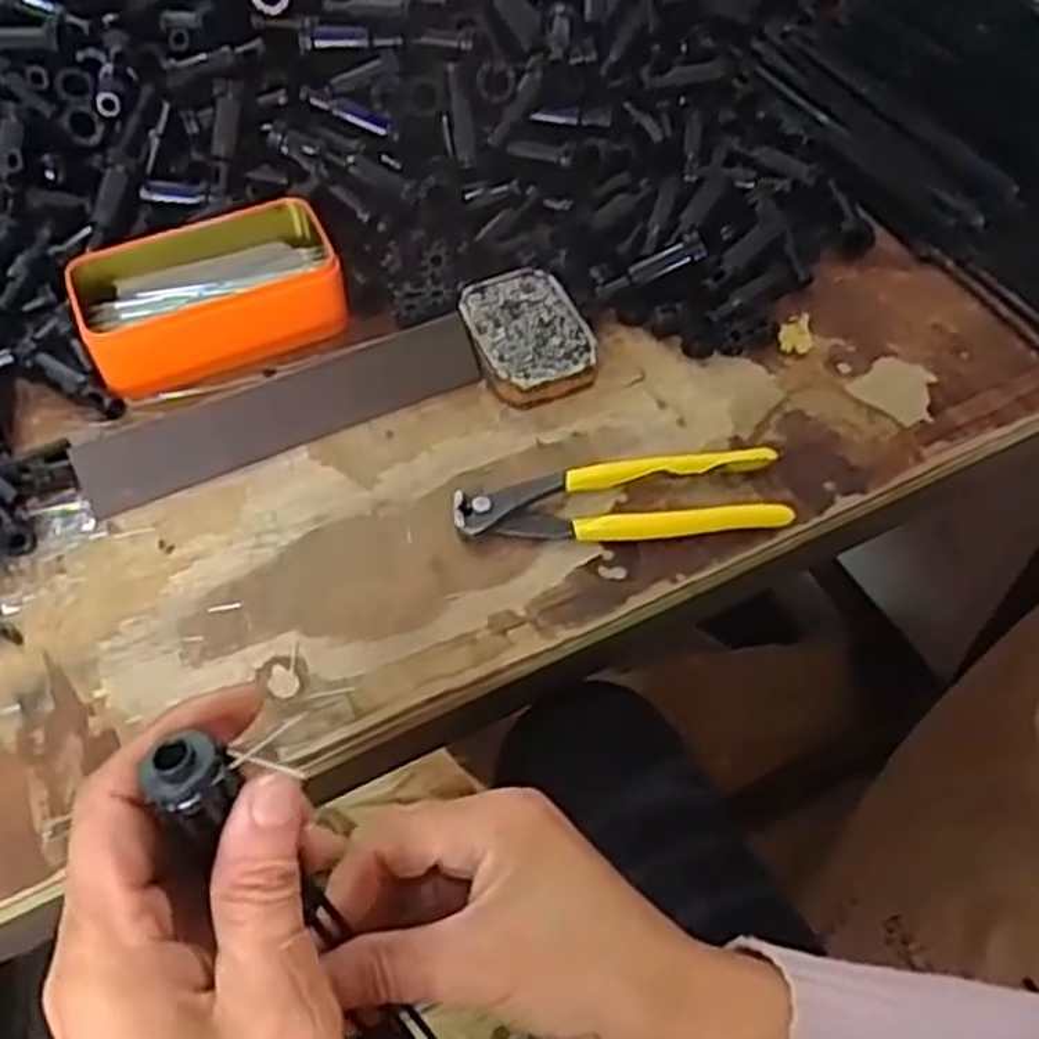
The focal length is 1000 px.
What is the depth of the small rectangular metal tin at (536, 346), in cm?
57.3
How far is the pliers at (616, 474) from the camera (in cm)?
51.1
